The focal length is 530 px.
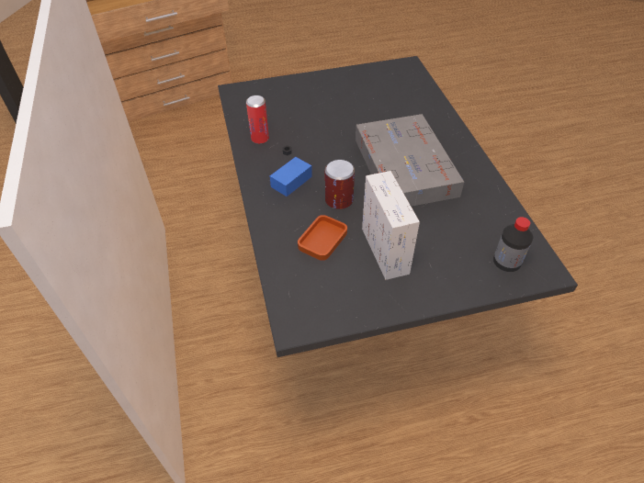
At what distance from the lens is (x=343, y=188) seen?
4.346 feet

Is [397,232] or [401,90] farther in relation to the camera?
[401,90]

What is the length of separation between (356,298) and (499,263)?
346 millimetres

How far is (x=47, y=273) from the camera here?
0.785m

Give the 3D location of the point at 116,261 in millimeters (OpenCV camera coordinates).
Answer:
(-479, 46, 1232)

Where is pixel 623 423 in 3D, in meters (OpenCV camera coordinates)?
(0.931, 0.563, 1.638)

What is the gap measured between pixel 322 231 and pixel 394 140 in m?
0.362

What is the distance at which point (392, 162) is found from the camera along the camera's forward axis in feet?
4.652

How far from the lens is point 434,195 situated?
1.377 m

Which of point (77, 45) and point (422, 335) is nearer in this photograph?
point (77, 45)

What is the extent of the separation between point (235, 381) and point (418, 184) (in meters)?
0.894

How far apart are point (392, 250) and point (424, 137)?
476 millimetres

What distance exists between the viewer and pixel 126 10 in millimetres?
2188

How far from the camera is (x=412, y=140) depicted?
1.481 metres

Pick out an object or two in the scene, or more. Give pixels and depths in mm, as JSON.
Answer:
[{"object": "tray", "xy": [322, 237], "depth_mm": 1315}, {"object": "box", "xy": [389, 224], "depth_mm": 1115}, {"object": "block", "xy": [290, 176], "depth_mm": 1408}, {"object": "can", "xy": [339, 184], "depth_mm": 1312}]

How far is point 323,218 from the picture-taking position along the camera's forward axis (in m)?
1.345

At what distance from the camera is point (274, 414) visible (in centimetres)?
166.6

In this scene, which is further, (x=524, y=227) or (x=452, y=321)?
(x=452, y=321)
